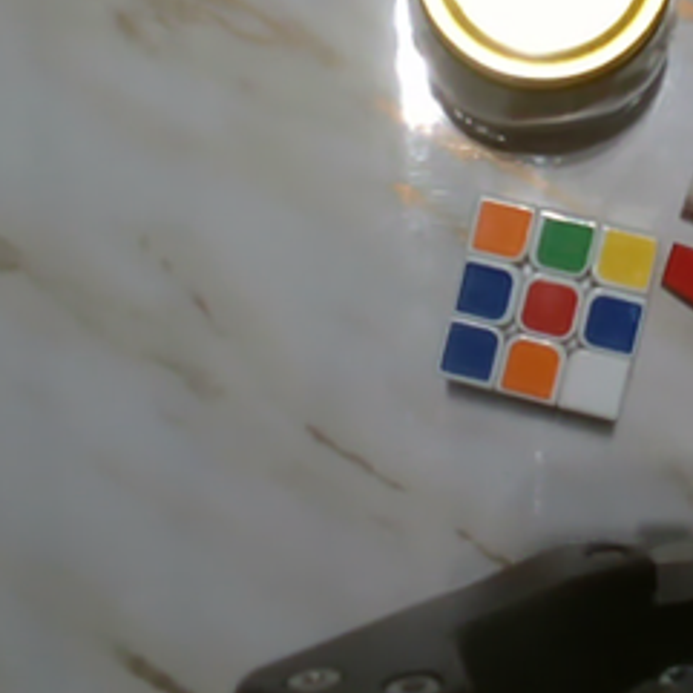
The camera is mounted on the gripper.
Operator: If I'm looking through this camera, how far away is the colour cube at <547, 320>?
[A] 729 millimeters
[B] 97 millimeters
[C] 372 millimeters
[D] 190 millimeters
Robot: C
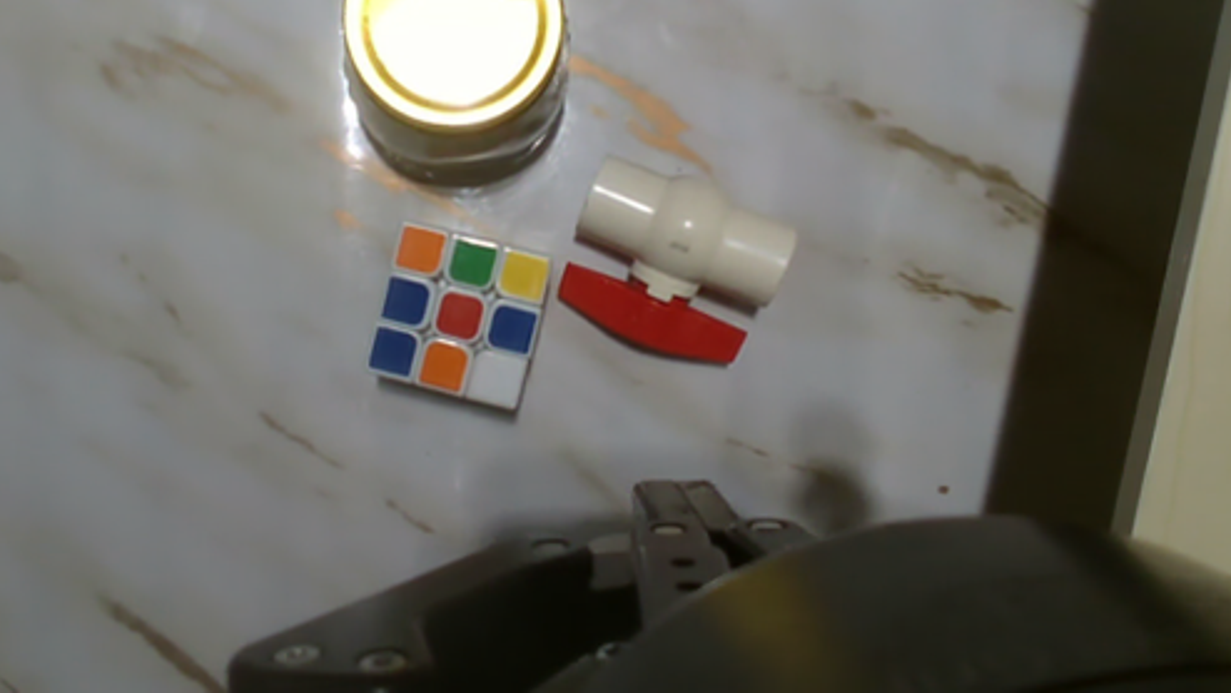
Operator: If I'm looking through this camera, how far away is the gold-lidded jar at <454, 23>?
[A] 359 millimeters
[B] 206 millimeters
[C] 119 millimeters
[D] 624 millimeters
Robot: A
